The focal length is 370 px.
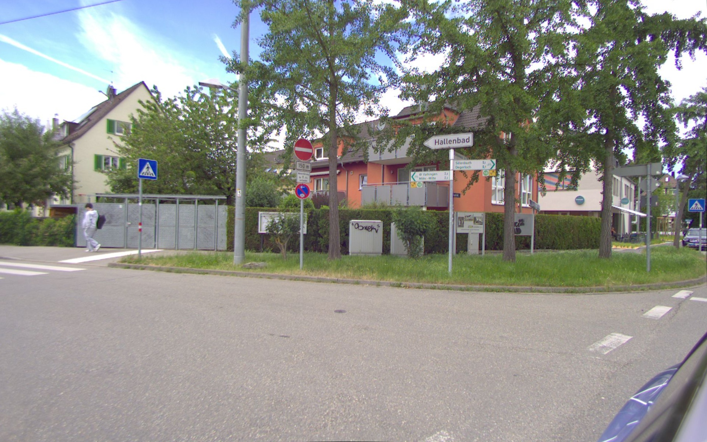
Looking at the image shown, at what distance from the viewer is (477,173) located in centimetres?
1158

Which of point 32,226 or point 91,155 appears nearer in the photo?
point 32,226

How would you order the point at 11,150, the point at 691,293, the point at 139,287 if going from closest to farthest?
the point at 139,287, the point at 691,293, the point at 11,150

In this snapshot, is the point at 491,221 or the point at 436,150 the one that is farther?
the point at 491,221

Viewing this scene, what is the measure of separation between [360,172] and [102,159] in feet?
65.7

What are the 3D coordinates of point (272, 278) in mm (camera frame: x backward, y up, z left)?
(-9218, -1489, 1919)

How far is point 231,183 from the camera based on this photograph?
2093 cm

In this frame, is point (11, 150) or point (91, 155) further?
point (91, 155)

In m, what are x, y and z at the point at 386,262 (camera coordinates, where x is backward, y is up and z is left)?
(-10.15, -1.22, -1.06)

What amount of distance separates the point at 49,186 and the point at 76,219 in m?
13.8

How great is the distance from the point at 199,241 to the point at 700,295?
51.5 feet

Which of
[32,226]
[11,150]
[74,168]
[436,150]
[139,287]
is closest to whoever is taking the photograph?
[139,287]

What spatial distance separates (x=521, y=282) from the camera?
854cm

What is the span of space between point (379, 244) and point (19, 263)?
1144 cm

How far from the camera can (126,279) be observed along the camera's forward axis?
8.77 meters

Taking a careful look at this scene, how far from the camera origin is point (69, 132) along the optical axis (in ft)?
102

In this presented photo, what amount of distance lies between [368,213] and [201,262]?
7085 mm

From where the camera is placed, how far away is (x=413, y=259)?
9.88 m

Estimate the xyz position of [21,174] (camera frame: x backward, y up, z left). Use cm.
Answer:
(-2154, 238, 1930)

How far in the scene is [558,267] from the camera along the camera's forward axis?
935 centimetres

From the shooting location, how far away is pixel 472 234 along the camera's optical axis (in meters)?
16.6

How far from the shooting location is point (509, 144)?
36.3 ft

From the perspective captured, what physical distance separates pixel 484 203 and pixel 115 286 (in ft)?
57.2
